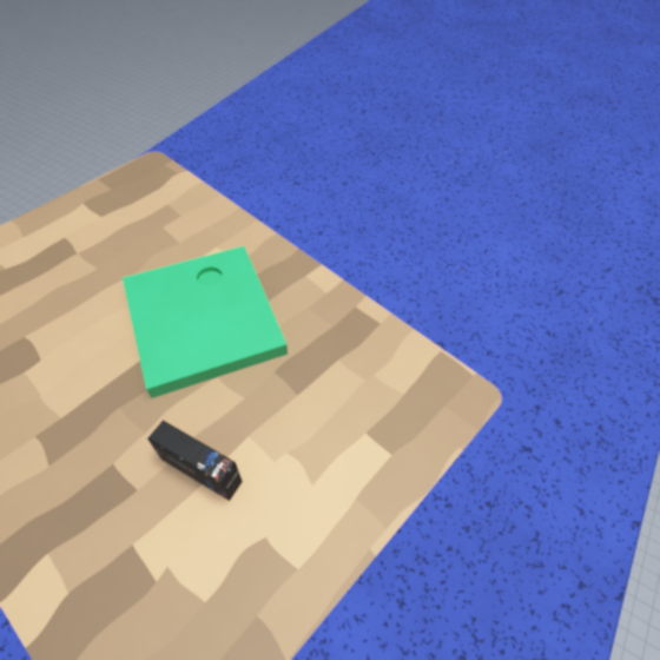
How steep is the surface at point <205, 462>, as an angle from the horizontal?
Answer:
1 degree
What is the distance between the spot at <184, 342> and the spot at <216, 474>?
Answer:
115 mm
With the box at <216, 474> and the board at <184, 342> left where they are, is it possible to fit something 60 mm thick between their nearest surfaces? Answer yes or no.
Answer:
No
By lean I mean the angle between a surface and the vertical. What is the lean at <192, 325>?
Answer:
90 degrees
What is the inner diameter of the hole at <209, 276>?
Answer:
20 mm
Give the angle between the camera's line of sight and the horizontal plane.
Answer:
54 degrees
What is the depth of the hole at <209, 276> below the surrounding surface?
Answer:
5 mm
